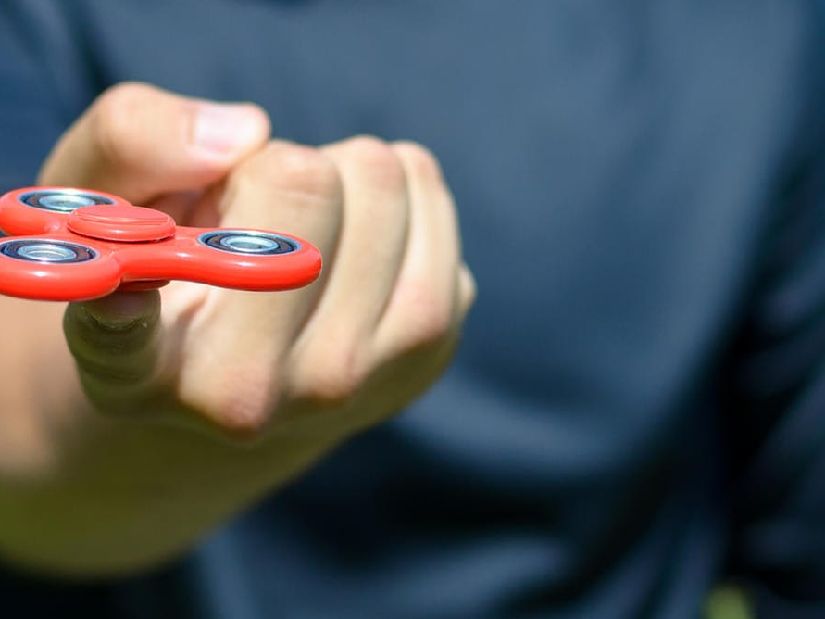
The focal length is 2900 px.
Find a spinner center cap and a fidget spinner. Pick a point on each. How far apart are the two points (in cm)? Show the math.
Spinner center cap: at (122, 223), depth: about 61.4 cm
Fidget spinner: at (122, 247), depth: about 60.9 cm
Offset across the image: about 0.5 cm
Depth offset = 61.4 - 60.9 = 0.5 cm
Total distance = sqrt(offset across the image^2 + depth offset^2) = sqrt(0.5^2 + 0.5^2) = 0.7 cm
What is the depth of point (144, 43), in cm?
90.3
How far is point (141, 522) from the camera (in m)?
0.742
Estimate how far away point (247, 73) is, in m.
0.915
